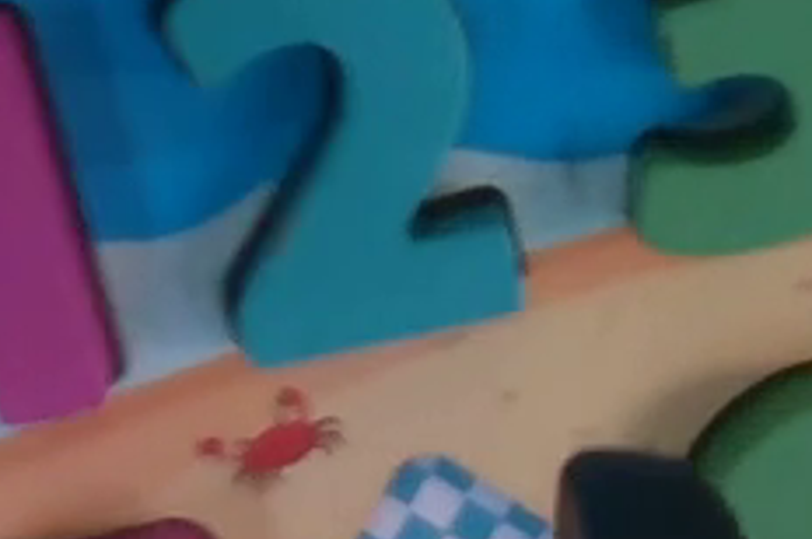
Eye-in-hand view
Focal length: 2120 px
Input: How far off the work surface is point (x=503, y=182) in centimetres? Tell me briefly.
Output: Its height is 0.0 cm.
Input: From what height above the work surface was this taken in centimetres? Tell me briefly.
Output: It's 19.4 cm up.
